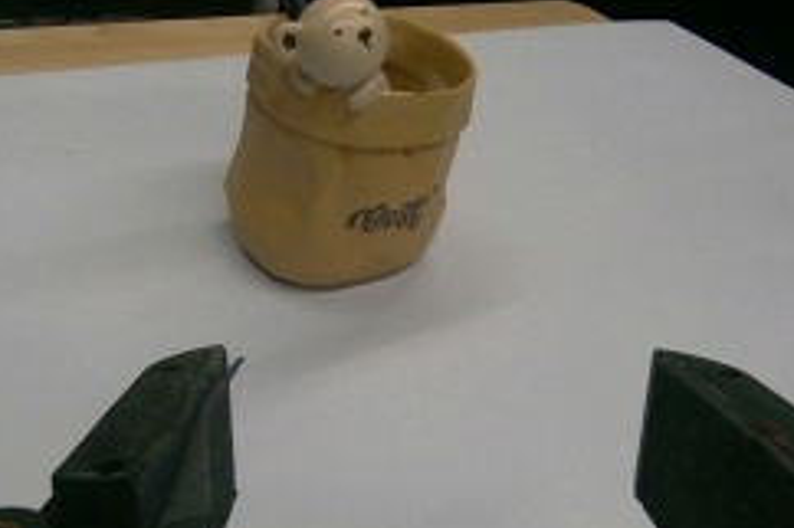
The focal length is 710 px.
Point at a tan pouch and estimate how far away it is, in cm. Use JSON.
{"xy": [336, 175], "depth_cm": 23.5}
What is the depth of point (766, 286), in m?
0.336
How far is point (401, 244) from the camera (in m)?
0.268
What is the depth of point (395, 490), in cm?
21.1
